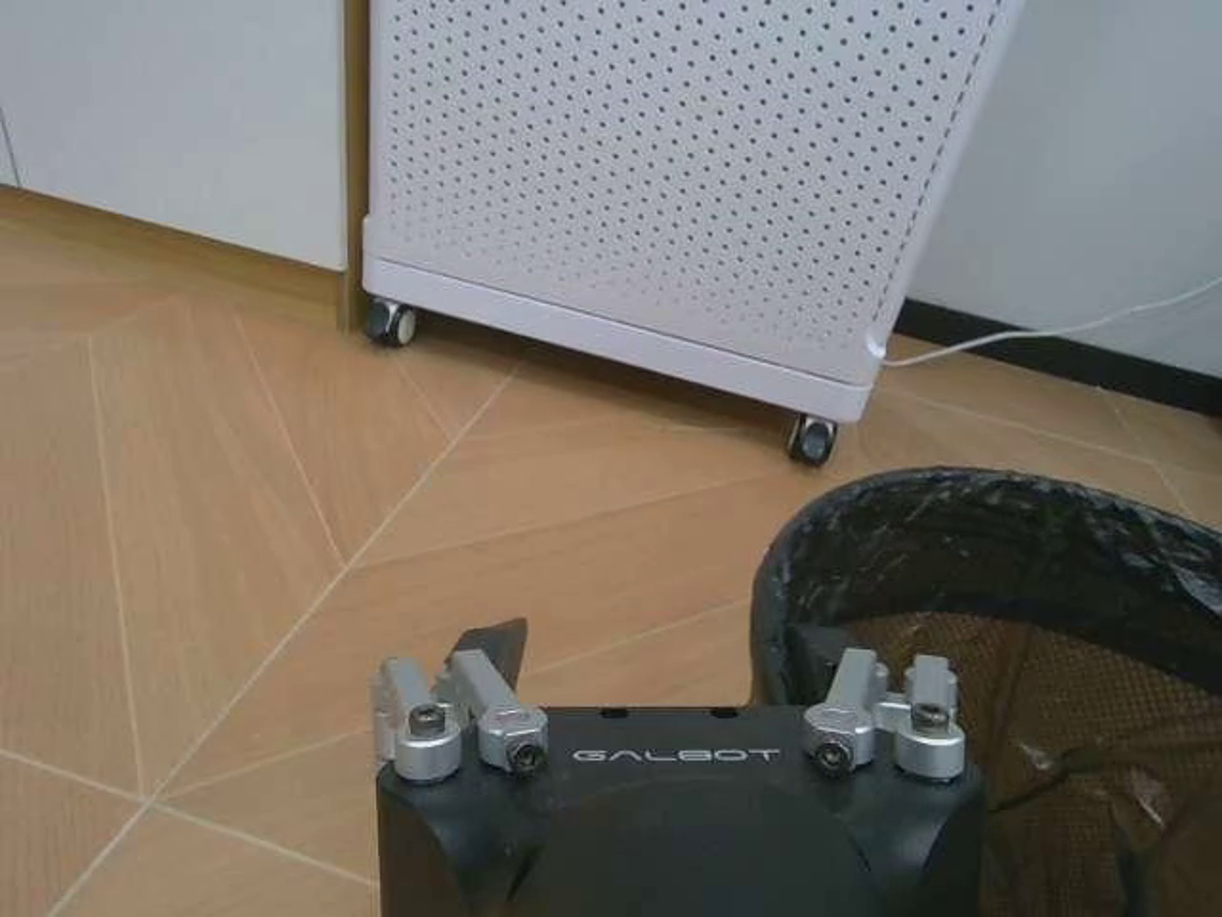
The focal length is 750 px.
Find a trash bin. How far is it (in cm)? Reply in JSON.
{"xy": [1066, 597], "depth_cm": 31.2}
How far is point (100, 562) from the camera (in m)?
0.50
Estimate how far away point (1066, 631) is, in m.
0.32
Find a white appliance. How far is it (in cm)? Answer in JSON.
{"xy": [694, 190], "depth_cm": 67.1}
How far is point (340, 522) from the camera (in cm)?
57.7
